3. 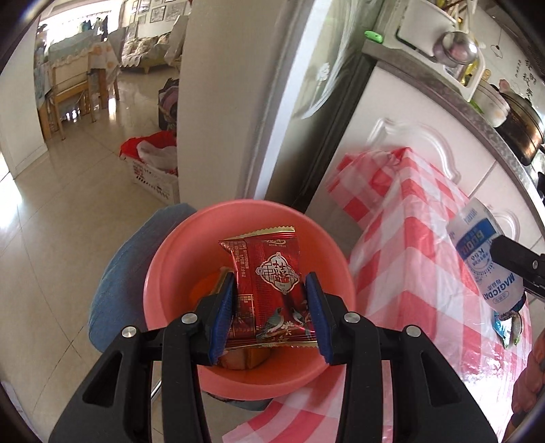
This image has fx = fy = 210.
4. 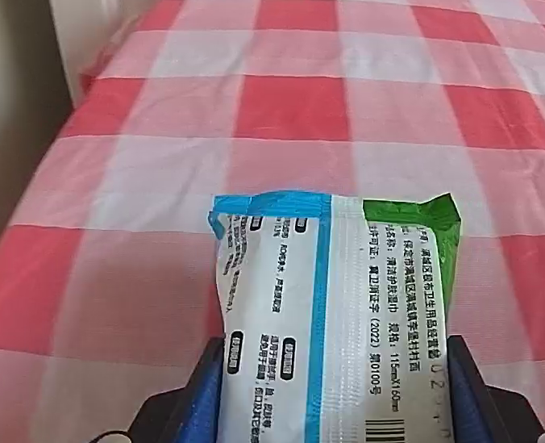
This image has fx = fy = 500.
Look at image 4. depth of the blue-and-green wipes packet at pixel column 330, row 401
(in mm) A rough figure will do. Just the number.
101
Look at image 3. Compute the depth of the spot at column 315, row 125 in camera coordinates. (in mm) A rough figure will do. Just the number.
559
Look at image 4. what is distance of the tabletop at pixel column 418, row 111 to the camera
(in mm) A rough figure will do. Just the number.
244
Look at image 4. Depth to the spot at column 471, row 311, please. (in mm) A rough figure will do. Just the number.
164
